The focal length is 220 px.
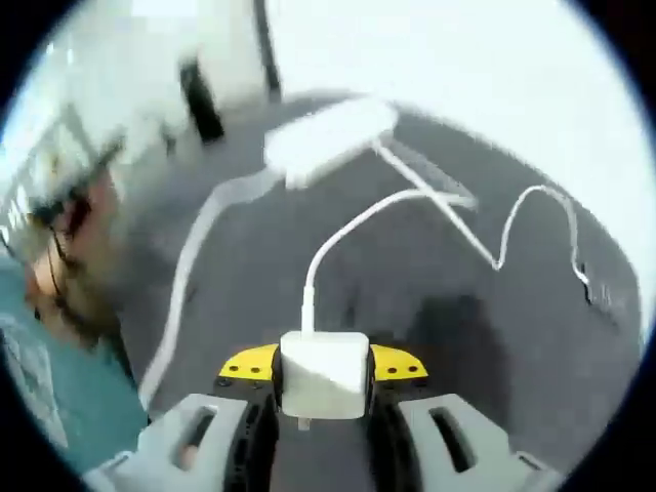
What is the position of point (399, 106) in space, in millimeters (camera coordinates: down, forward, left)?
(-350, 440, -181)

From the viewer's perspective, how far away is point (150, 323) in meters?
0.194

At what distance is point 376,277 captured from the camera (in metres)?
0.206

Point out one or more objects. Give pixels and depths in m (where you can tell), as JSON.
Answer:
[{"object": "white power strip", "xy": [328, 138]}, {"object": "white charger block", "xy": [325, 369], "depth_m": 0.089}, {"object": "teal sleeve", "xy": [51, 379]}]

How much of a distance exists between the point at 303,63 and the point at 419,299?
733 millimetres

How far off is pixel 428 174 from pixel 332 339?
1.093 ft

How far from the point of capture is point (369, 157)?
1.287 feet

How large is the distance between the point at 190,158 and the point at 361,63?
22.63 inches

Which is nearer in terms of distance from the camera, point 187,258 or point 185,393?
point 185,393

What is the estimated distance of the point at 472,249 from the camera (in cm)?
20.6

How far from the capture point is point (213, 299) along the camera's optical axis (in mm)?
213

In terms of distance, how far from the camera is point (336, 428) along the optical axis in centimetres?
11.2

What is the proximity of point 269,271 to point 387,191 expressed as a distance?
0.664ft

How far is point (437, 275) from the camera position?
7.60 inches

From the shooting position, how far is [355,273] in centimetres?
21.4

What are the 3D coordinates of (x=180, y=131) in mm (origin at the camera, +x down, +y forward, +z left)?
(-427, 590, 551)

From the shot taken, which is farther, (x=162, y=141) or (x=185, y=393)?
(x=162, y=141)

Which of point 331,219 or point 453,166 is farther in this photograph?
point 453,166
